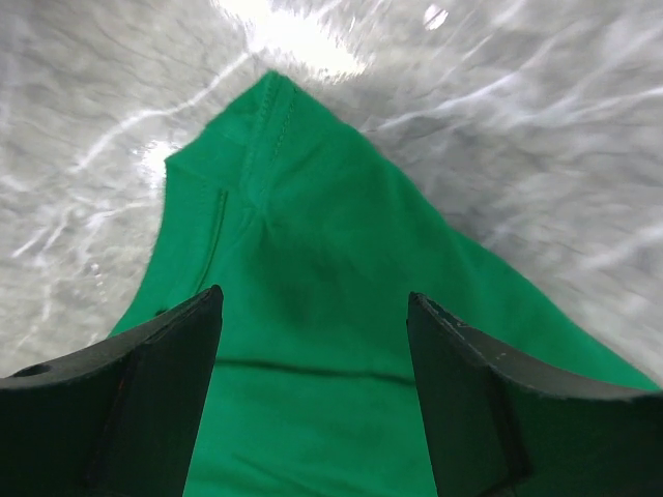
How far apart are the fingertips and the green cloth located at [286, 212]? No need to be exact.
Answer: 4 cm.
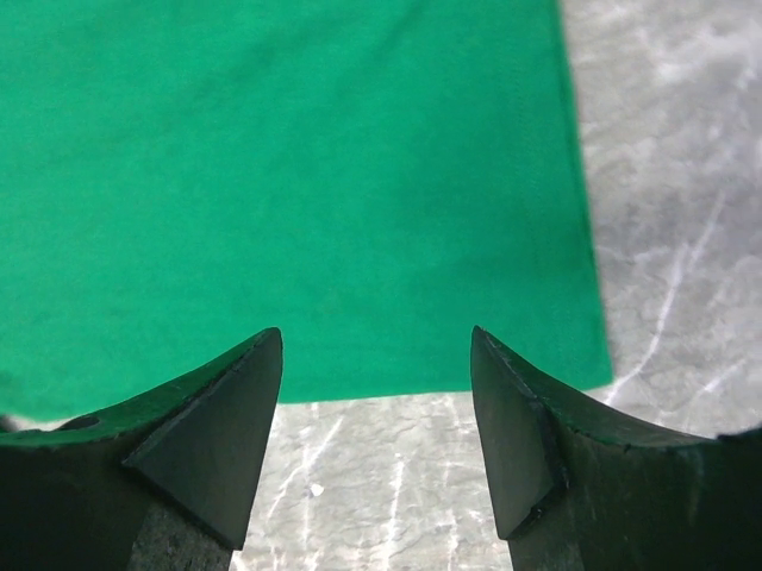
How far apart are the fingertips and the green cloth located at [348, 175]? No need to be exact.
Answer: 9 cm.
